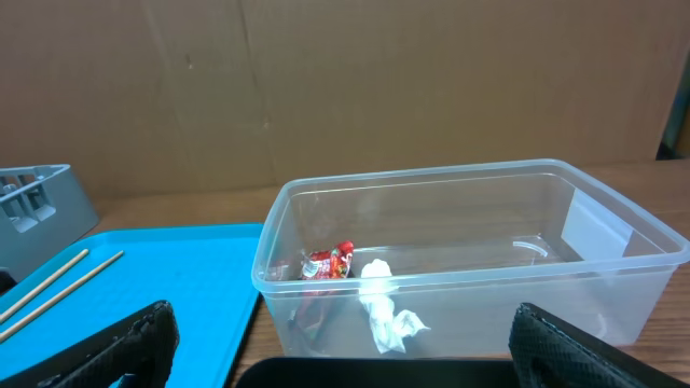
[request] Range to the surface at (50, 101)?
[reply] 59.1 cm
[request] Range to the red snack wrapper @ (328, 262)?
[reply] 39.3 cm
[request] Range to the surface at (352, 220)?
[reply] 42.7 cm
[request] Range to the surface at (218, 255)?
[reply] 45.9 cm
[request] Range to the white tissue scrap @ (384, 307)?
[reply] 26.5 cm
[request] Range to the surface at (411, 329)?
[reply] 27.9 cm
